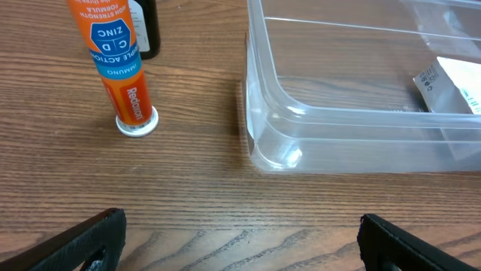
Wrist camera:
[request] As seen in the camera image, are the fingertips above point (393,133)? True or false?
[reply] False.
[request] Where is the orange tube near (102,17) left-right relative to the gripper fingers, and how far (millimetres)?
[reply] 67 millimetres to the left.
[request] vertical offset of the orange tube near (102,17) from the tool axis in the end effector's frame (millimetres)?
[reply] 72 millimetres up.
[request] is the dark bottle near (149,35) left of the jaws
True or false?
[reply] True.
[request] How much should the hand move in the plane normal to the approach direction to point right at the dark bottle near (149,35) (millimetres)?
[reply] 87 millimetres to the left, 57 millimetres up.
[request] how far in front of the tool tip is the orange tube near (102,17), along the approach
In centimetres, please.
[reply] 6.0 centimetres.
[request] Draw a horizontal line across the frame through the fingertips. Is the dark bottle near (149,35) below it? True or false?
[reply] False.
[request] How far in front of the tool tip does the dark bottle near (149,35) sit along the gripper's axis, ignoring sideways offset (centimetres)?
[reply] 17.6 centimetres.
